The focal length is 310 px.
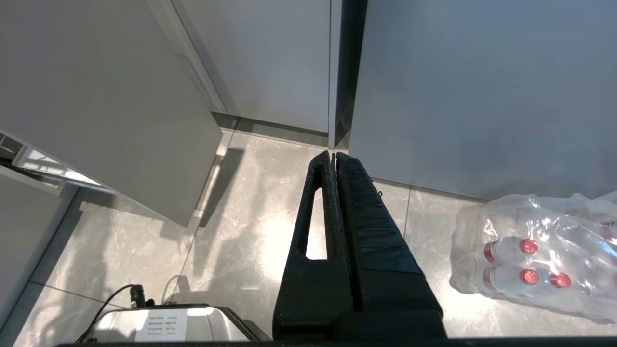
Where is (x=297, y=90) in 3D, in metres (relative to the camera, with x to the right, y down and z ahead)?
(-0.024, -0.192, 0.704)

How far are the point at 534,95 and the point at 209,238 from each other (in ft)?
2.52

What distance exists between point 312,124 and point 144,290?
61.2 centimetres

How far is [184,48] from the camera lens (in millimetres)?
662

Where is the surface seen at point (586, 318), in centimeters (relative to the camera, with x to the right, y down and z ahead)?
(65.4, 33.6, 70.6)

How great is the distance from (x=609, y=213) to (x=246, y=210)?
84.1cm

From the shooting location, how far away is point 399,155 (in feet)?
2.32

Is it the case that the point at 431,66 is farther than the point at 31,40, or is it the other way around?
the point at 431,66

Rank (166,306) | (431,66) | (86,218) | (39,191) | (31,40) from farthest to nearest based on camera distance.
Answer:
1. (86,218)
2. (39,191)
3. (166,306)
4. (431,66)
5. (31,40)

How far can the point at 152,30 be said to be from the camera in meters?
0.53

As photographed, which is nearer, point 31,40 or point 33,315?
point 31,40

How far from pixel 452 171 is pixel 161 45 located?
66.3cm

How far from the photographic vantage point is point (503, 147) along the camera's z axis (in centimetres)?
57.8

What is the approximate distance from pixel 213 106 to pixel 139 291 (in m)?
0.51

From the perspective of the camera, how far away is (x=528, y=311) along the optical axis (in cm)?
71.9

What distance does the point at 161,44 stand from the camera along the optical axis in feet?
1.85

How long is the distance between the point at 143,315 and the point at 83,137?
1.196 ft

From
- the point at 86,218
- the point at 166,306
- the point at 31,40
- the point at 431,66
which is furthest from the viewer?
the point at 86,218

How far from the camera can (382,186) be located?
0.86 m

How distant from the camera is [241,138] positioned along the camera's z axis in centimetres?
92.8

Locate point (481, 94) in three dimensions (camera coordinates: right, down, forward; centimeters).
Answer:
(27.0, -12.5, 47.4)

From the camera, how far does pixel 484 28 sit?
37.7 centimetres

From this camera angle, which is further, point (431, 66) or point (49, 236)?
point (49, 236)
